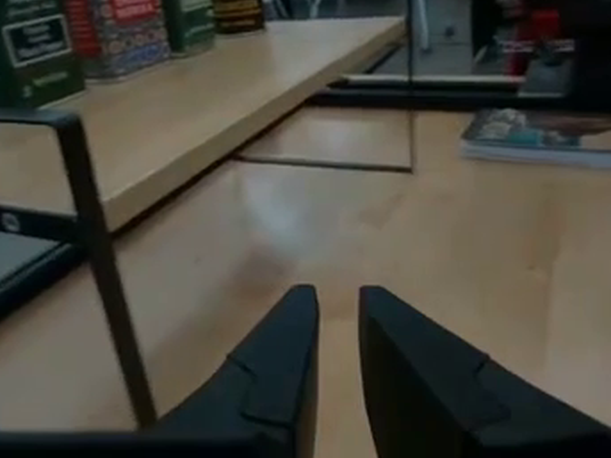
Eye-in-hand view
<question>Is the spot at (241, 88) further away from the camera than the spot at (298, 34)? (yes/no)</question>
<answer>no</answer>
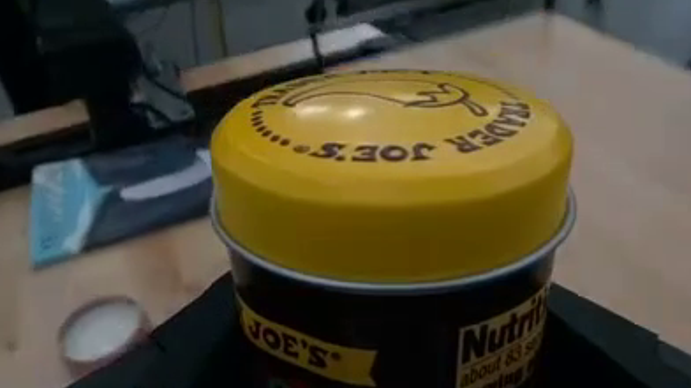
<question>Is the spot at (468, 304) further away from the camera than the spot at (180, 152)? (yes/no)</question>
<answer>no</answer>
